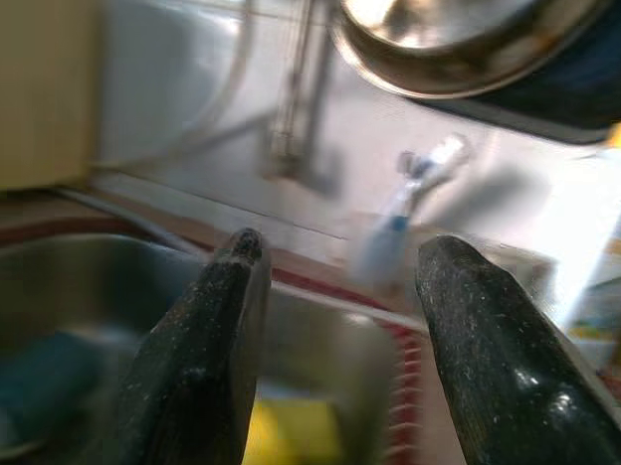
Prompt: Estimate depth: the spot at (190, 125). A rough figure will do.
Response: Approx. 0.52 meters

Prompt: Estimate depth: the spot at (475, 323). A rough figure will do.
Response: Approx. 0.07 meters

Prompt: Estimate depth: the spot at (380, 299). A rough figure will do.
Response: Approx. 0.44 meters

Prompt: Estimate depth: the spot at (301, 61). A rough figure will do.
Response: Approx. 0.44 meters

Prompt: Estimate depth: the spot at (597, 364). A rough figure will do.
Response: Approx. 0.39 meters

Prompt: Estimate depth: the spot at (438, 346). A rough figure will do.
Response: Approx. 0.09 meters

